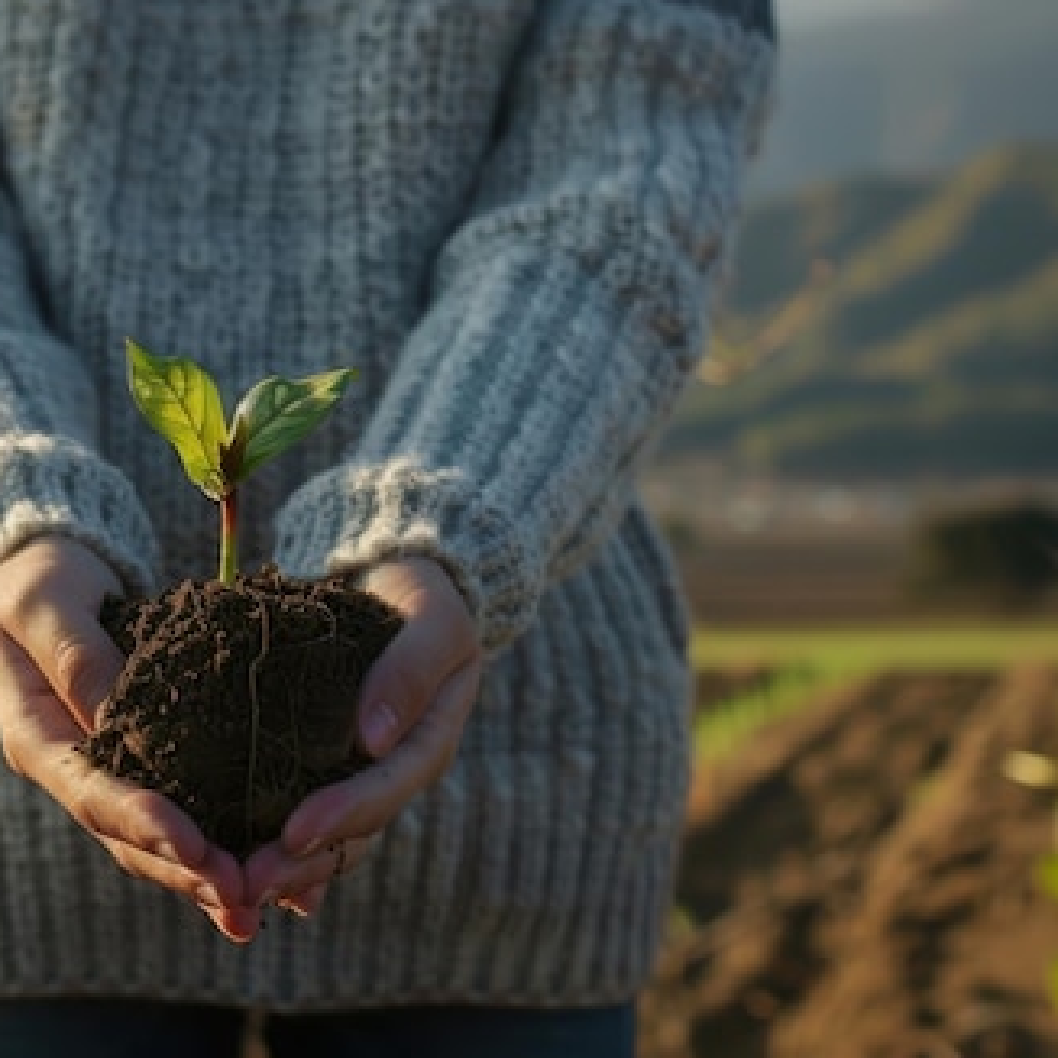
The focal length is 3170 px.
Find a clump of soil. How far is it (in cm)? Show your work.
Pixel: (241, 697)
Opposite edges: (118, 774), (386, 606)
Apparent size = sqrt((386 - 118)^2 + (774 - 606)^2) = 316 px
Actual size: about 11.2 cm
Depth = focal length * actual size / apparent size = 3170 * 11.2 / 316 = 112.4 cm
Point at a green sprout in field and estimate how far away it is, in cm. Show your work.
Pixel: (224, 441)
Opposite edges: (134, 393), (283, 451)
Apparent size = sqrt((283 - 134)^2 + (451 - 393)^2) = 160 px
Actual size: about 5.9 cm
Depth = focal length * actual size / apparent size = 3170 * 5.9 / 160 = 116.9 cm
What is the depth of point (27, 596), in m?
1.155
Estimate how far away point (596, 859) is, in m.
1.369
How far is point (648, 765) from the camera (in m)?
1.379
